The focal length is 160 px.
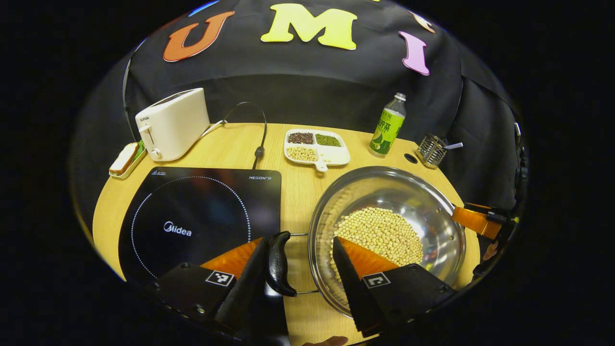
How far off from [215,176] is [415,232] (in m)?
0.354

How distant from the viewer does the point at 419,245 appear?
0.186 m

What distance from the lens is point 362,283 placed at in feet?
0.209

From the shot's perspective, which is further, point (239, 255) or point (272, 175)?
point (272, 175)

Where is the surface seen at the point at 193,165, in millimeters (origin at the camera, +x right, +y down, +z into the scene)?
(-247, -25, 272)

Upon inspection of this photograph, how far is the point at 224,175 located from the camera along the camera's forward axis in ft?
0.690

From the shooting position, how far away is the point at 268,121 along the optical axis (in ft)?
1.764

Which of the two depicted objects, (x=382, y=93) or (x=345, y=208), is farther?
(x=382, y=93)

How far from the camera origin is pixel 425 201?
0.212 meters

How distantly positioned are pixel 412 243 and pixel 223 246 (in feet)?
0.916

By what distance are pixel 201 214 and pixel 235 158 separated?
181 mm

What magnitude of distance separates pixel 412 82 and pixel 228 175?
757 mm

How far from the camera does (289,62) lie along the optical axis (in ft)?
1.263

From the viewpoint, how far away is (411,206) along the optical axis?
226 millimetres

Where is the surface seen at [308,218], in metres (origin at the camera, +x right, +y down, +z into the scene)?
(0.004, 0.074, 0.221)

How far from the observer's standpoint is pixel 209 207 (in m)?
0.165

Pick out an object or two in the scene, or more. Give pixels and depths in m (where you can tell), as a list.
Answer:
- sandwich (124,159)
- induction cooktop (192,216): 0.148 m

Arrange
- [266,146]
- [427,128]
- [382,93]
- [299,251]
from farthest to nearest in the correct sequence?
[427,128] → [382,93] → [266,146] → [299,251]
